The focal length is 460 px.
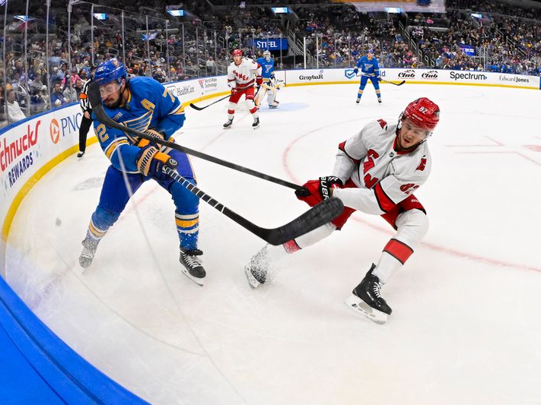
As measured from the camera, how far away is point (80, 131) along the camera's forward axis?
5.39 meters

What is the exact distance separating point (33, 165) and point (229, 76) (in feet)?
13.7

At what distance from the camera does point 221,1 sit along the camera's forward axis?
22847 millimetres

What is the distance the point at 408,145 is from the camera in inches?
85.2

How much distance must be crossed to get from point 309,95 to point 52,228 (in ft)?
34.7

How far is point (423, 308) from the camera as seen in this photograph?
7.59ft

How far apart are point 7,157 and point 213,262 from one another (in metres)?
1.85

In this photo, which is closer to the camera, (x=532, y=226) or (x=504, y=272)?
(x=504, y=272)

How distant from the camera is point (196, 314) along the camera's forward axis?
7.30 feet

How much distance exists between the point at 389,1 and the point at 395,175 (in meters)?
24.3

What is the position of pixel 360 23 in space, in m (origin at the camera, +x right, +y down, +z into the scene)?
(4.53, -9.01, 22.90)

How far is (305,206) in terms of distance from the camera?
154 inches

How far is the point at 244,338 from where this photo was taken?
203 cm

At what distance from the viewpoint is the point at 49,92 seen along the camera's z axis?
5.17m

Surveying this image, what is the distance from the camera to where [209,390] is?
67.1 inches

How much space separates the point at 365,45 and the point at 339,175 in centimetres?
1758

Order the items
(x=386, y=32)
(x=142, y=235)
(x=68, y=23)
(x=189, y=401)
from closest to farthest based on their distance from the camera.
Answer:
(x=189, y=401)
(x=142, y=235)
(x=68, y=23)
(x=386, y=32)

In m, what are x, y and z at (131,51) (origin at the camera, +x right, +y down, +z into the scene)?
(-2.57, -2.80, 8.51)

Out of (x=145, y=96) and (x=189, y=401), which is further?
(x=145, y=96)

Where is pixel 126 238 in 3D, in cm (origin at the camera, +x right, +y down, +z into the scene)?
(-98, 25, 312)

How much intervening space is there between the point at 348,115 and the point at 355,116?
0.17 meters

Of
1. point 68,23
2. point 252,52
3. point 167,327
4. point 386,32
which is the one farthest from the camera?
point 386,32

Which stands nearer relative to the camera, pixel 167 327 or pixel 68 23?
pixel 167 327
